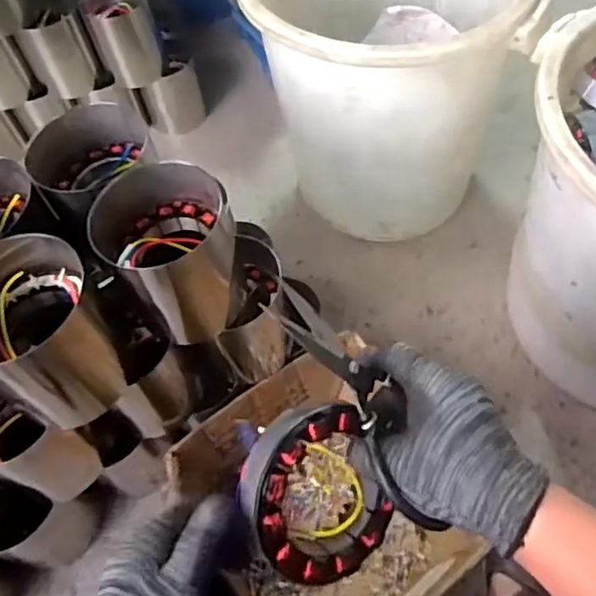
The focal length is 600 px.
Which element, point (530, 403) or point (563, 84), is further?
point (530, 403)

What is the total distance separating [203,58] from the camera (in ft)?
4.285

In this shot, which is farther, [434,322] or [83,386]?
[434,322]

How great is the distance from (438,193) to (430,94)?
265mm

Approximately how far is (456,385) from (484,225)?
0.692m

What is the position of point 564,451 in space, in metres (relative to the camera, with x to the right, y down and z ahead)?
(0.385, 0.207, 0.900)

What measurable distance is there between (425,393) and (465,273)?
0.630m

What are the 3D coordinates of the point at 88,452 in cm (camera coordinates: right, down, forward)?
(-23.1, 15.9, 76.2)

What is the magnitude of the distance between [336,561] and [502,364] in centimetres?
55.8

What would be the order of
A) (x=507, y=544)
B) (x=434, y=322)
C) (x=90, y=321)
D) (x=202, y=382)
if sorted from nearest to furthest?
1. (x=507, y=544)
2. (x=90, y=321)
3. (x=202, y=382)
4. (x=434, y=322)

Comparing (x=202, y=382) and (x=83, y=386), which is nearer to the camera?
(x=83, y=386)

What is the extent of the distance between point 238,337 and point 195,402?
102mm

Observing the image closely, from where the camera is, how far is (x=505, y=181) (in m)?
1.061

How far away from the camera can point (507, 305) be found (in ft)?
3.139

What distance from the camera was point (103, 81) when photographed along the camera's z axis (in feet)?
3.644

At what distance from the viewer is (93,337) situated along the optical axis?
0.646 metres

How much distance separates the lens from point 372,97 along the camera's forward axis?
2.413ft

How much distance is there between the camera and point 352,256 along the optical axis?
1.076m

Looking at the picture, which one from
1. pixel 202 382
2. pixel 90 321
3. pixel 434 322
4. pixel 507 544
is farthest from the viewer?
pixel 434 322

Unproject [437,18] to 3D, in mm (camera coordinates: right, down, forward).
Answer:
(244, -487, 950)

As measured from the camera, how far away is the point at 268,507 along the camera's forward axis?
0.447 m

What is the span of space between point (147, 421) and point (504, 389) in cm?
51.2

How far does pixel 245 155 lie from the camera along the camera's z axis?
120.0 centimetres
